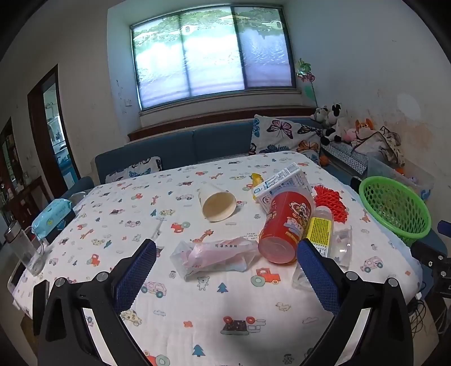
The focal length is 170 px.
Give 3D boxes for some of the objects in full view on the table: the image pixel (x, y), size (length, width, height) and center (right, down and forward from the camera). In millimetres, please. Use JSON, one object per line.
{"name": "pink plastic package", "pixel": [190, 258], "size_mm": [128, 46, 68], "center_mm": [-16, 113, 237]}
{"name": "red cylindrical can", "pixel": [289, 215], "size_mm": [103, 64, 82], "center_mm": [96, 79, 256]}

